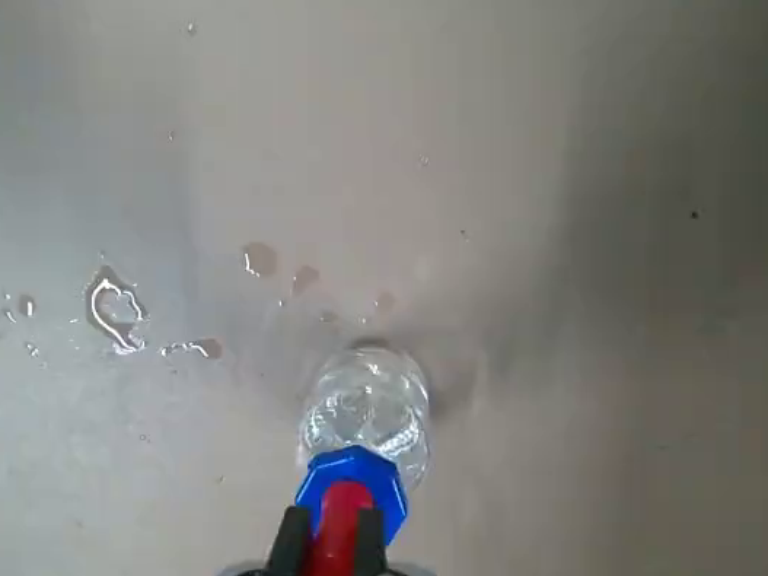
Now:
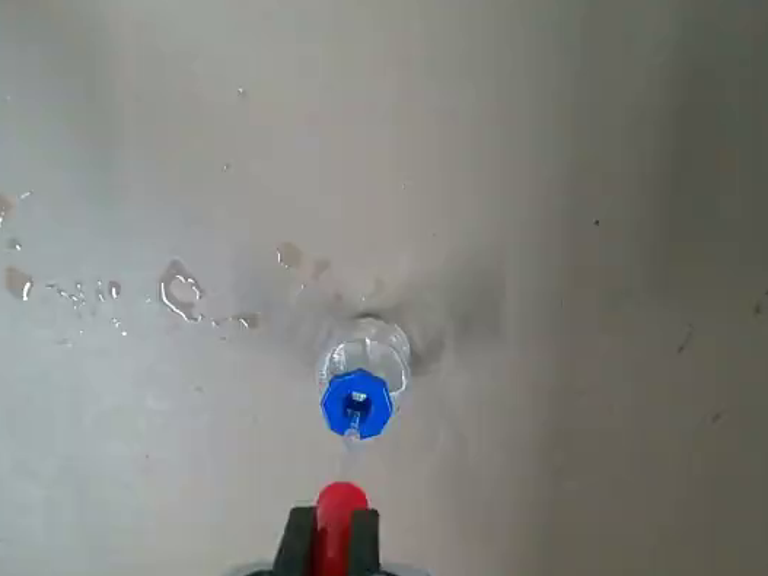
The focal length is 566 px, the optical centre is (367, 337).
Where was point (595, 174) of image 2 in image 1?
[691, 147]
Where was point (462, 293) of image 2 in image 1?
[499, 314]
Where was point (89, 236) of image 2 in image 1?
out of view
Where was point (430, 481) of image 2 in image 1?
[451, 559]
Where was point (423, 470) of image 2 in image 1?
[442, 544]
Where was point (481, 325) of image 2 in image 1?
[524, 357]
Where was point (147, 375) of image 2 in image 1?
[76, 418]
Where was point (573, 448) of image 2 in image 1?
[643, 519]
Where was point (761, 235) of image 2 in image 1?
out of view
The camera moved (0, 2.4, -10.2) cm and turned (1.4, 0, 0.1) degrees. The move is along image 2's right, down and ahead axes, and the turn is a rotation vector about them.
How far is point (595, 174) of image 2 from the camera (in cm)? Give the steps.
Same point in image 1: (691, 147)
Lens distortion: small
With the camera's turn undone = (691, 147) rotated by (-1.4, 0, -0.1) degrees = (688, 162)
Parallax in x = 688 - 595 = 93 px
Pixels from centre = 688 - 367 = 321 px
Depth = (focal length * move right - pixels from centre * move ahead) / parallax = (566 * 0 - 321 * (-10.2)) / 93 = (0 - (-3274.2)) / 93 = 3274.2 / 93 = 35.2 cm
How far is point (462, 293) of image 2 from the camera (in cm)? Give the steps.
Same point in image 1: (499, 314)
Lens distortion: small
With the camera's turn undone = (499, 314) rotated by (-1.4, 0, -0.1) degrees = (499, 328)
Parallax in x = 499 - 462 = 37 px
Pixels from centre = 499 - 367 = 132 px
Depth = (focal length * move right - pixels from centre * move ahead) / parallax = (566 * 0 - 132 * (-10.2)) / 37 = (0 - (-1346.4)) / 37 = 1346.4 / 37 = 36.4 cm
